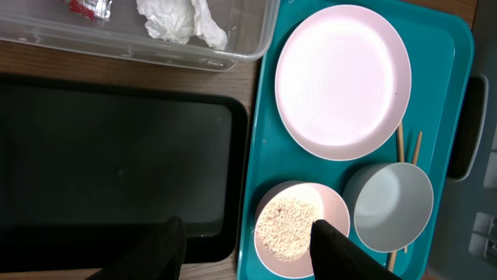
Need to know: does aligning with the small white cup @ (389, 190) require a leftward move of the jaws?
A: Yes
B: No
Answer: B: No
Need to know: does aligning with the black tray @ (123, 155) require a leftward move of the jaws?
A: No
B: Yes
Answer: B: Yes
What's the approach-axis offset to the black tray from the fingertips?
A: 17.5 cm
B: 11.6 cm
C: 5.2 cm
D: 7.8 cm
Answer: A: 17.5 cm
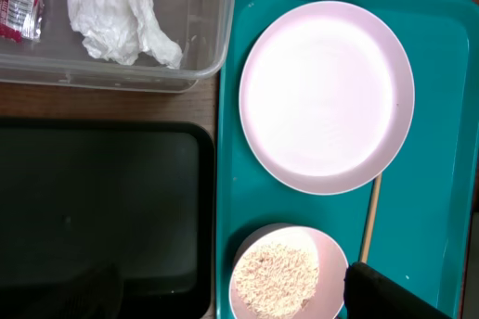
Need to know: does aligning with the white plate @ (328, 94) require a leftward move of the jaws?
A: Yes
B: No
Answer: B: No
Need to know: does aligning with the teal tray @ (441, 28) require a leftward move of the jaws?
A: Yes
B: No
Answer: B: No
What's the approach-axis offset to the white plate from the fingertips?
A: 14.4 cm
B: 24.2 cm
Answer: B: 24.2 cm
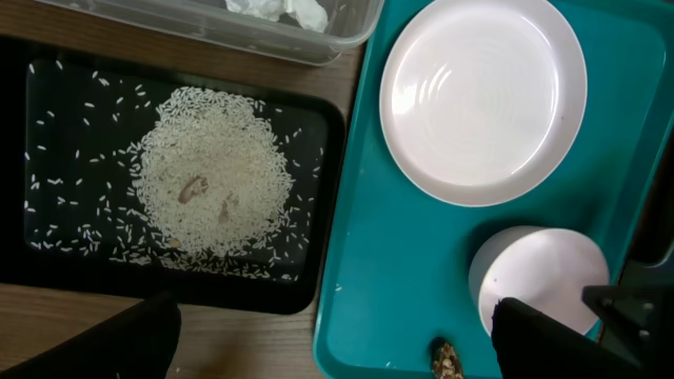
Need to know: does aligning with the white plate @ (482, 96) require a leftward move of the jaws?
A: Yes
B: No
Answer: B: No
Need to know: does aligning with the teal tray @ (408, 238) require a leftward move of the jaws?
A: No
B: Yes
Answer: A: No
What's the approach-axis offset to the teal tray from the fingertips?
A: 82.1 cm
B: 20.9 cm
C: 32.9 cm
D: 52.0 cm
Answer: B: 20.9 cm
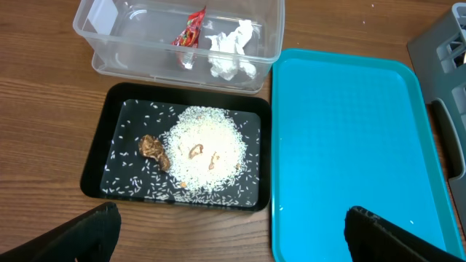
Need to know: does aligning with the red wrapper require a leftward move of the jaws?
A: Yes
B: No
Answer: A: Yes
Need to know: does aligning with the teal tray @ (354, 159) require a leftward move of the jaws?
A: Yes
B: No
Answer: B: No
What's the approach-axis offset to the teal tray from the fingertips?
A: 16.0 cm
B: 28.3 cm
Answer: B: 28.3 cm
